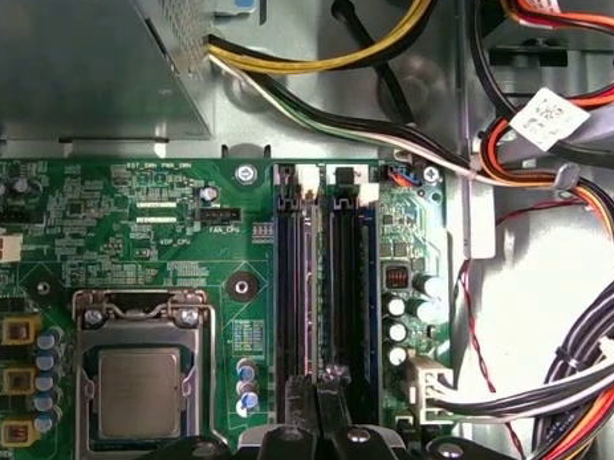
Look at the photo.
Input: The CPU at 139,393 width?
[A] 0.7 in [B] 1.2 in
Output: [B]
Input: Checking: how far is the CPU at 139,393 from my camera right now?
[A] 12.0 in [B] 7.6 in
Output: [B]
